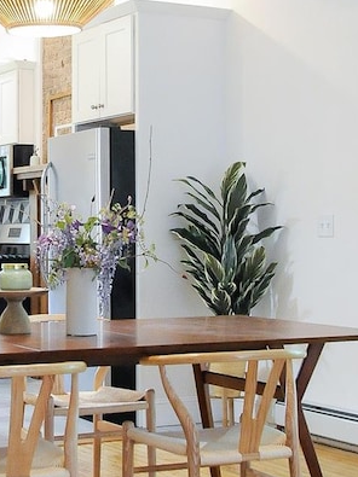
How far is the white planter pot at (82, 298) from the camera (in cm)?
380.5
